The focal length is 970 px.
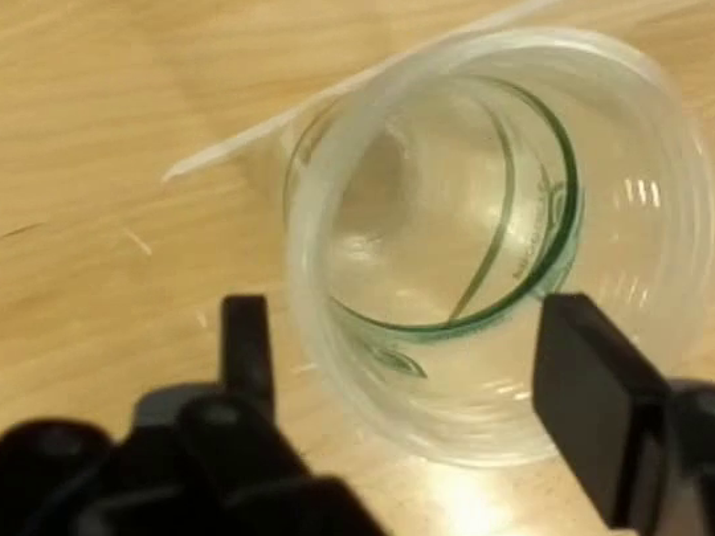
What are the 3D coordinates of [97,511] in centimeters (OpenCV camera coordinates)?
(-2.9, 2.8, 10.6)

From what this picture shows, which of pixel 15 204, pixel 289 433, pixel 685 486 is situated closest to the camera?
pixel 685 486

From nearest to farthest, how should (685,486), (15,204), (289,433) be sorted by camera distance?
(685,486) < (15,204) < (289,433)

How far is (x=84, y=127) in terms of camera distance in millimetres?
294

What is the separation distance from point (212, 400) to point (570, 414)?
0.065 metres

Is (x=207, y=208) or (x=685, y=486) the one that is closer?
(x=685, y=486)

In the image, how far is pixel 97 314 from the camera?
1.011 feet

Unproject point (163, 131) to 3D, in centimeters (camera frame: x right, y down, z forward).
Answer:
(-6.0, -4.2, 30.0)

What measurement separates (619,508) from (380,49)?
7.81 inches

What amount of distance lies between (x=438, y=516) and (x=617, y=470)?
220 mm

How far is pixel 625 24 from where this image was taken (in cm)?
32.5

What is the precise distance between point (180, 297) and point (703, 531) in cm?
23.5

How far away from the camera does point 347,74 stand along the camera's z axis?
0.308 m

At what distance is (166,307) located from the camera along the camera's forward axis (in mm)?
313

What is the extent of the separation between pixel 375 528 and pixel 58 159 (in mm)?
229

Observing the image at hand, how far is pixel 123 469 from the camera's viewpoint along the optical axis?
0.115 metres

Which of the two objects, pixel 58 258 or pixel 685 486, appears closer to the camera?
pixel 685 486

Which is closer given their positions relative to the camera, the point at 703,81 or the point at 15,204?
the point at 15,204

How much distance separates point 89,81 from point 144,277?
0.208ft

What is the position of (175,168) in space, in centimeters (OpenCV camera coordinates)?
(-5.7, -3.1, 30.3)

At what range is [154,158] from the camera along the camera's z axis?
0.986 ft

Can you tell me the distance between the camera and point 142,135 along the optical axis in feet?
0.979

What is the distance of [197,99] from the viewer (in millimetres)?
300
